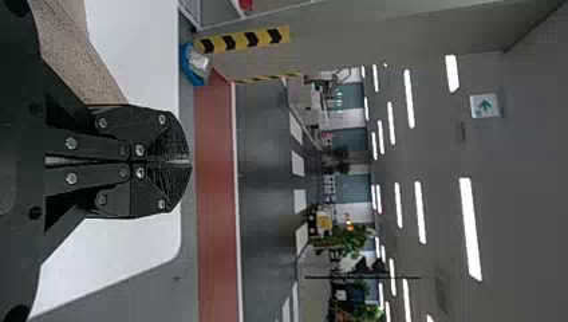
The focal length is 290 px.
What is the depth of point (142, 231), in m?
0.476
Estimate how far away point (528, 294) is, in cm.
259.9
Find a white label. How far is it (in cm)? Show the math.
Position in the image: (484, 103)
Endpoints: (483, 94), (485, 116)
Span in the image = √((485 - 483)² + (116 - 94)²) = 22 px
True span ≈ 22.0 cm
Distance from the camera = focal length × true span / span in the image = 290 × 22.0 / 22 = 290.0 cm
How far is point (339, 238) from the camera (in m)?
8.733
